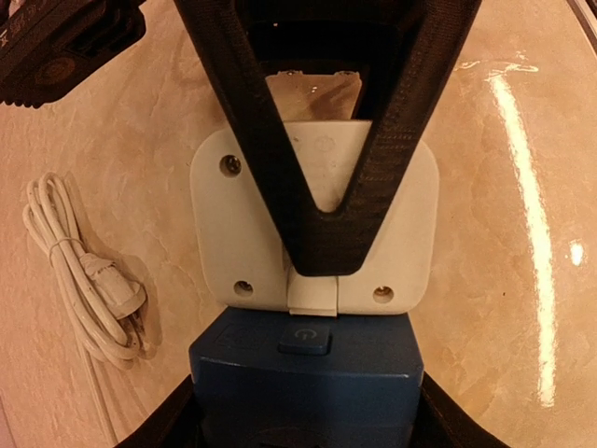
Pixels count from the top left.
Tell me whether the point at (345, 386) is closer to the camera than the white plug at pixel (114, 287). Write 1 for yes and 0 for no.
1
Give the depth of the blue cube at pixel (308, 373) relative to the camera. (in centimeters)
Approximately 6.8 cm.
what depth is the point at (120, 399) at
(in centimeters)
Approximately 19.9 cm.
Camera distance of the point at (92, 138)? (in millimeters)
Approximately 229 mm.
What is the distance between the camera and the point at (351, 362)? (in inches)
Approximately 2.8 in.
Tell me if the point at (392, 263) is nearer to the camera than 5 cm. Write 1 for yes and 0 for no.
0
